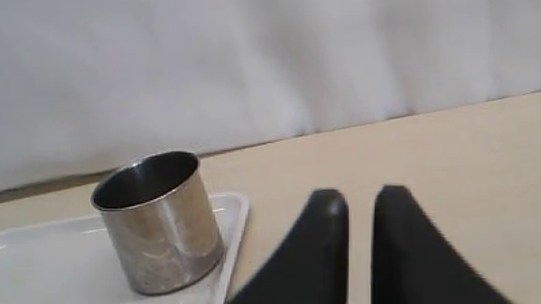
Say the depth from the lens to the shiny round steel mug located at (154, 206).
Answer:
Roughly 0.491 meters from the viewpoint.
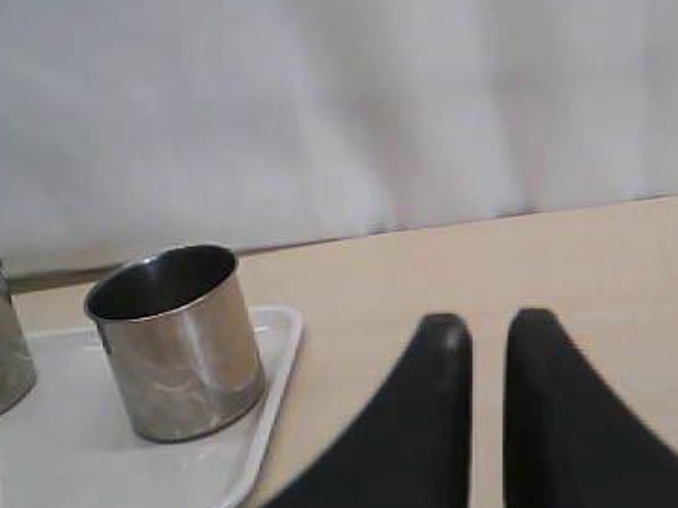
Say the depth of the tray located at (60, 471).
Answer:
Roughly 0.499 meters from the viewpoint.
